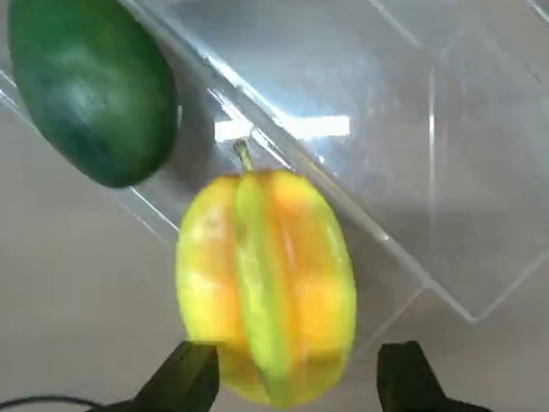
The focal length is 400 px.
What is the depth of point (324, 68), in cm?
22.3
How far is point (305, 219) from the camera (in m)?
0.155
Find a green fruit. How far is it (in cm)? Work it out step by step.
Position in the image: (90, 71)
Edge pixels: (33, 121), (137, 22)
Size in pixels = sqrt((137 - 33)**2 + (121 - 22)**2) = 144 px
Physical size ~ 5.6 cm
Distance from the camera = focal length * physical size / size in pixels = 400 * 5.6 / 144 = 15.6 cm
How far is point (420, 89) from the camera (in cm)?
22.4
